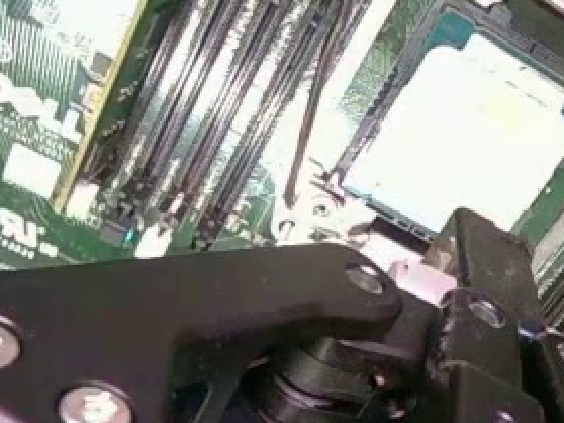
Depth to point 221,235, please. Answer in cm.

23.2 centimetres

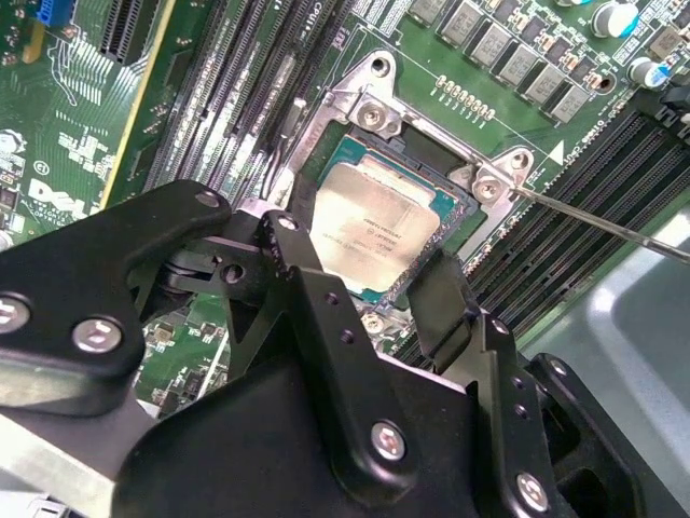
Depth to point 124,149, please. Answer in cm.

11.0 centimetres

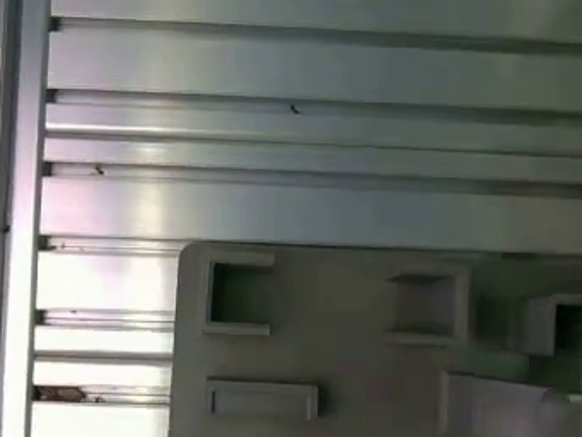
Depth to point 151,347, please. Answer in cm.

34.8 centimetres

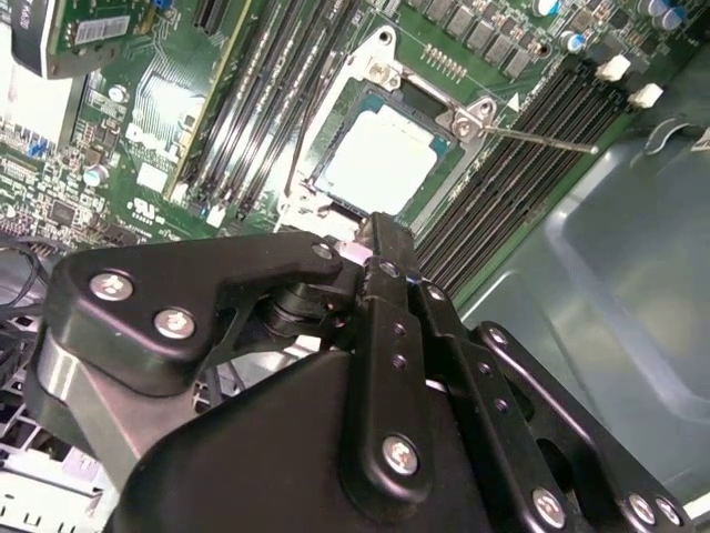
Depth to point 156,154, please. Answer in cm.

22.0 centimetres

